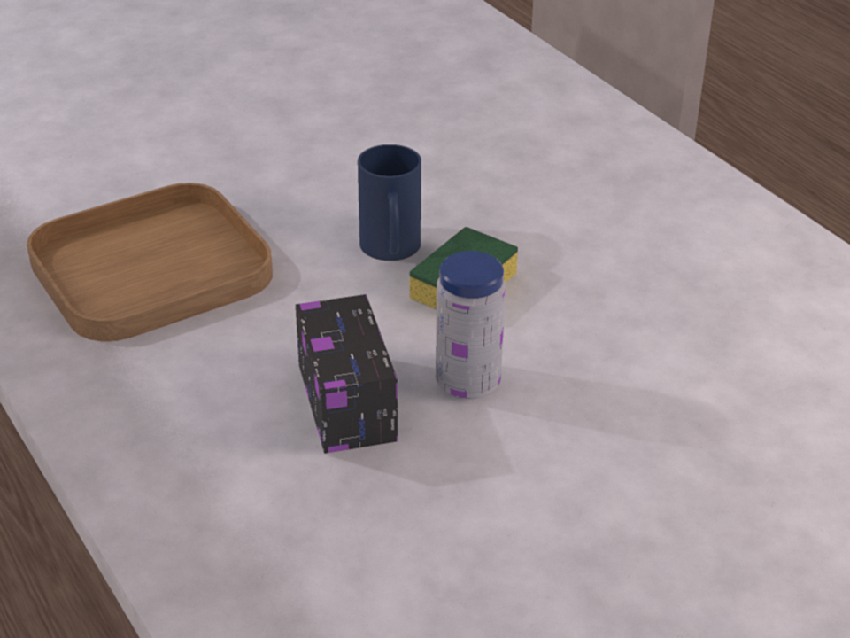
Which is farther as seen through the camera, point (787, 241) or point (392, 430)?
point (787, 241)

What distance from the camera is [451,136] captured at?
1.787 metres

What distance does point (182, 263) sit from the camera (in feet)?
5.116

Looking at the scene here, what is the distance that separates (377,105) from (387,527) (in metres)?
0.752

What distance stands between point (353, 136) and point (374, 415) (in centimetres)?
56.9

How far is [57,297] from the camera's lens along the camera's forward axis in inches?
58.28

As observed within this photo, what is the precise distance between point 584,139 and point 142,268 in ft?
1.904

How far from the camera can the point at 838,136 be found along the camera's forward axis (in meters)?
3.212

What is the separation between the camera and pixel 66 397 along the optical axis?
138.6 cm

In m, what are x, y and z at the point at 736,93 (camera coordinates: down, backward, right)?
(-0.530, -3.369, 0.732)

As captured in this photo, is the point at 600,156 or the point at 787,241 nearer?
the point at 787,241

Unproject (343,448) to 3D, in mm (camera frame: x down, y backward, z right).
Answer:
(120, -1327, -76)

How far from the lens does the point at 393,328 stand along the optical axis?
4.844 ft

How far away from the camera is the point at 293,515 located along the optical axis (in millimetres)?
1263

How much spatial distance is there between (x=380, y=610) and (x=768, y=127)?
7.619 feet

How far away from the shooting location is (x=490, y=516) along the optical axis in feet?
4.146

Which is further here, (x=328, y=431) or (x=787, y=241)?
(x=787, y=241)
